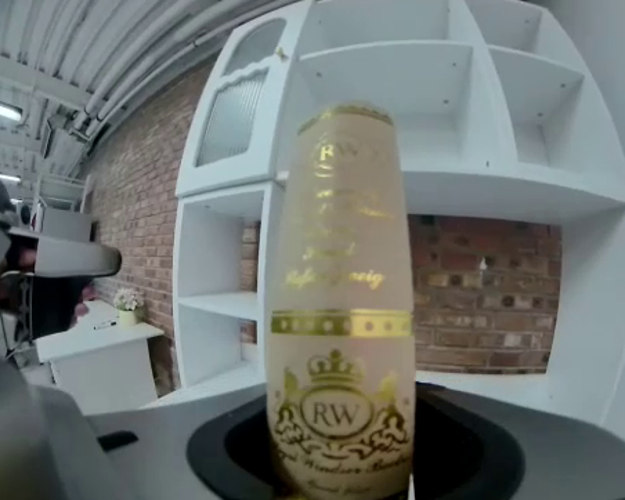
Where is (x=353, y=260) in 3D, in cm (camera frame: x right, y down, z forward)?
(1.3, 0.3, 6.5)

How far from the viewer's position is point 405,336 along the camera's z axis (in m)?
0.060

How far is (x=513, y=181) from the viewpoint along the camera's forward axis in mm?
235

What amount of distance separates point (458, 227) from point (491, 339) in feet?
1.181

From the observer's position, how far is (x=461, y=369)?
0.466 m

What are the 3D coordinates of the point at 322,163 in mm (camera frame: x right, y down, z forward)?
(3, -35, 82)

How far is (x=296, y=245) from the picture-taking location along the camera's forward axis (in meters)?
0.074

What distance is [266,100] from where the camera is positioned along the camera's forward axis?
0.411 m

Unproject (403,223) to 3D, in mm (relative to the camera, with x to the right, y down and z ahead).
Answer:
(35, -11, 76)

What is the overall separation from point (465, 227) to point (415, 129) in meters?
0.326

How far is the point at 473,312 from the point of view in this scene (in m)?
0.477

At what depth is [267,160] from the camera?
15.02 inches

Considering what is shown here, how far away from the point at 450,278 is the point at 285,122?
58.0 cm

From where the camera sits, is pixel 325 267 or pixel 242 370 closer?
pixel 325 267

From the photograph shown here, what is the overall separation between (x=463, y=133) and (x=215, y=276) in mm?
774

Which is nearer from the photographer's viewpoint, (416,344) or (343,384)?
(343,384)

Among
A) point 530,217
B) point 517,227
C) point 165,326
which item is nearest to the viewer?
point 530,217

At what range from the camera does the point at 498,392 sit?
1.108ft

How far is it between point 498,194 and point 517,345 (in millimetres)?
497

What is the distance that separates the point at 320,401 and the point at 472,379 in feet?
1.984

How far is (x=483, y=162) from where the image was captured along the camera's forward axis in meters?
0.315

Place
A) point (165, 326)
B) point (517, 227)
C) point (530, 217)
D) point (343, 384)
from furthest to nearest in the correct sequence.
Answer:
point (165, 326) → point (517, 227) → point (530, 217) → point (343, 384)

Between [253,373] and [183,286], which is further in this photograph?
[253,373]
